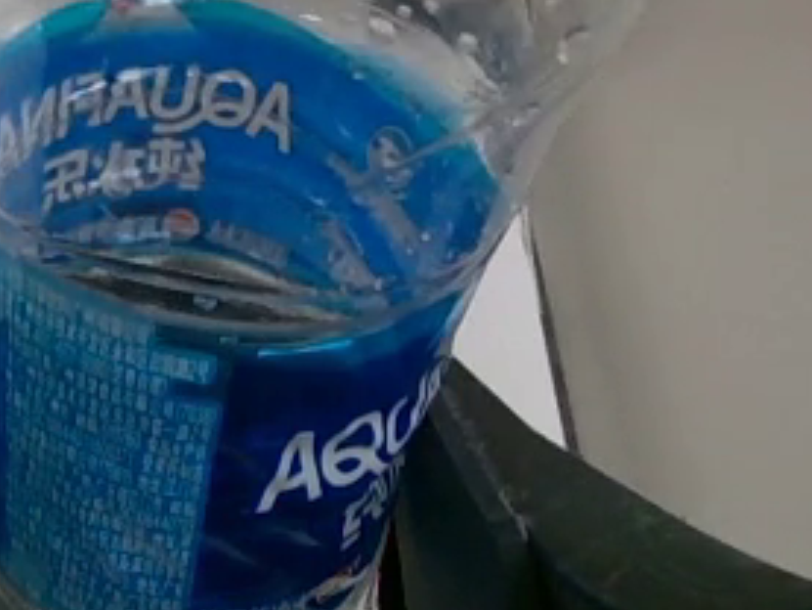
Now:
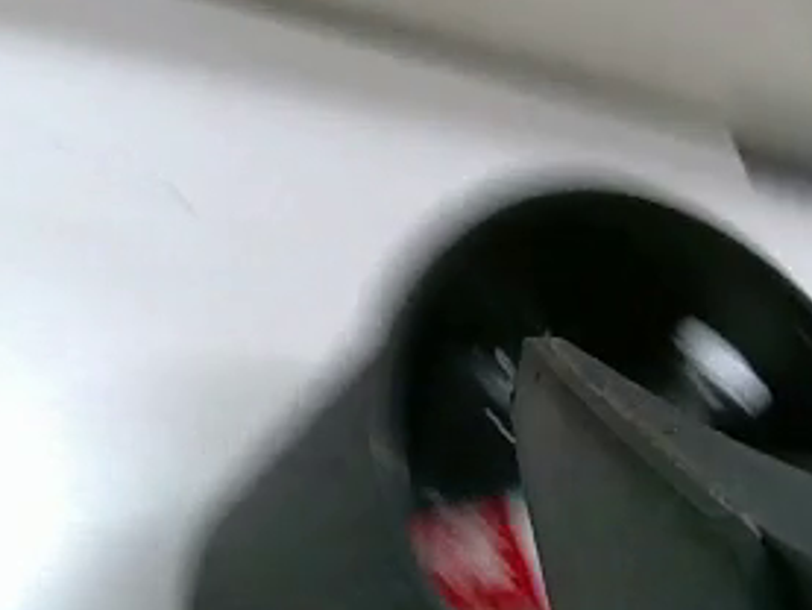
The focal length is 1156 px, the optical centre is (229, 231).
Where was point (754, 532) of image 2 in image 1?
on the gripper
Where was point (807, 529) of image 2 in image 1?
on the gripper
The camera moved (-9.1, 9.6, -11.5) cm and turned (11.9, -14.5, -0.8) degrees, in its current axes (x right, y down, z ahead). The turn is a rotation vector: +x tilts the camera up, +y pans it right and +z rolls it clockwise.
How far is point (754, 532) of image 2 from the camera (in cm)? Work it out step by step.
Match in image 1: it moves with the camera, so can't triangulate
Estimated depth ≈ 8.2 cm
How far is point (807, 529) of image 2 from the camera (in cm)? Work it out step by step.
Match in image 1: it moves with the camera, so can't triangulate
Estimated depth ≈ 8.3 cm
